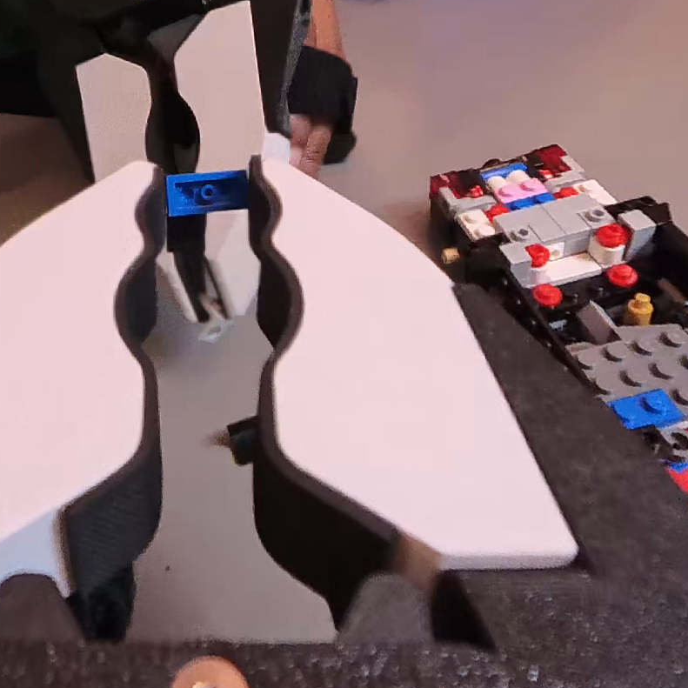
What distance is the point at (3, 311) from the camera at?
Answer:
Roughly 8 centimetres.
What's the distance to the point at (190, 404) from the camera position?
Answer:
Roughly 23 centimetres.
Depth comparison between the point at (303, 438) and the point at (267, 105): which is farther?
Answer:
The point at (267, 105).
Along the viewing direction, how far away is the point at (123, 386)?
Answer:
Roughly 8 centimetres.
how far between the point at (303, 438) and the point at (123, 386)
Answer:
Roughly 2 centimetres.
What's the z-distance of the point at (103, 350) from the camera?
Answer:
Roughly 8 centimetres.
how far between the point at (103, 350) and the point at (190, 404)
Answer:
Roughly 15 centimetres.
